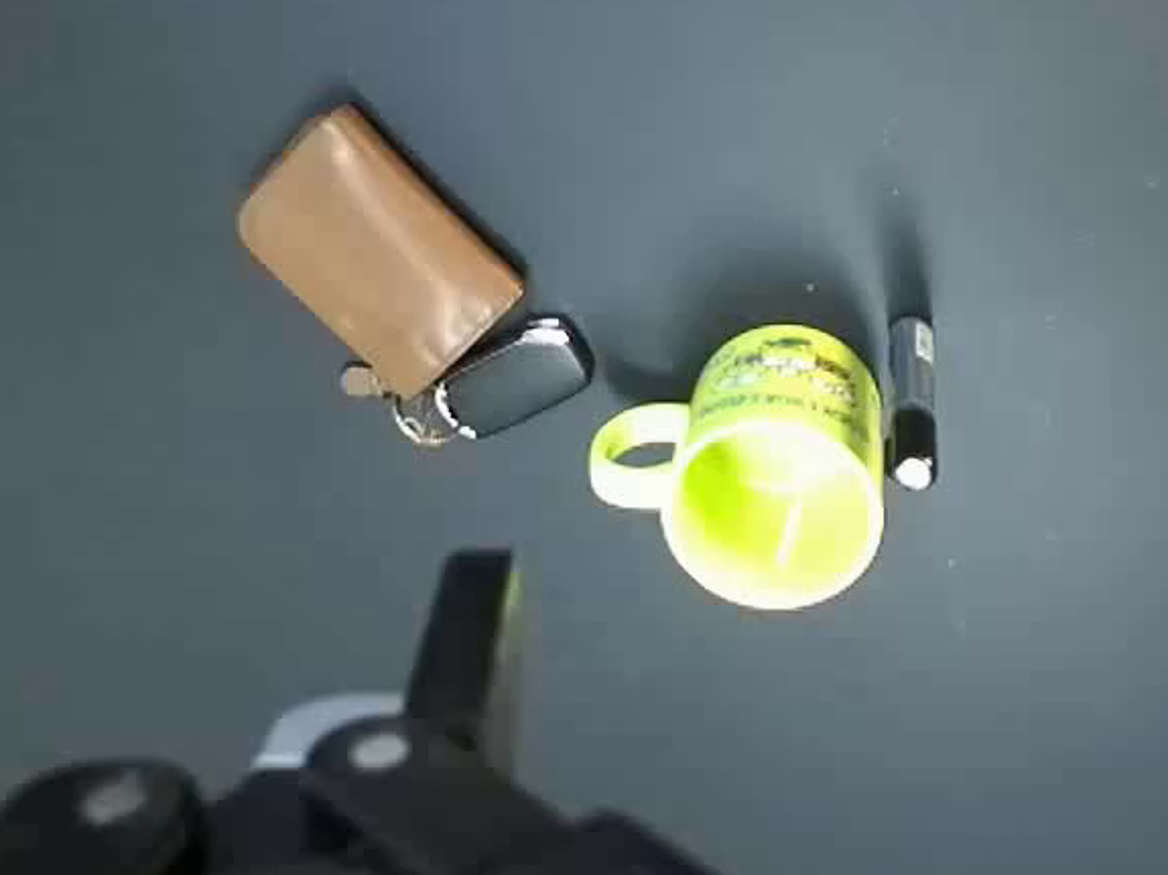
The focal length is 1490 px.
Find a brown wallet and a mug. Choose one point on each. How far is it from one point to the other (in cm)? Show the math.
Brown wallet: at (356, 230), depth ≈ 63.2 cm
Mug: at (762, 494), depth ≈ 67.4 cm
Offset in the image plane ≈ 20.9 cm
Depth offset = 67.4 - 63.2 = 4.2 cm
Straight-line distance = √(offset in the image plane² + depth offset²) = √(20.9² + 4.2²) = 21.3 cm
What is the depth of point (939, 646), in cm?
72.0
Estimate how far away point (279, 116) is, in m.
0.639
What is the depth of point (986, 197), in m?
0.614
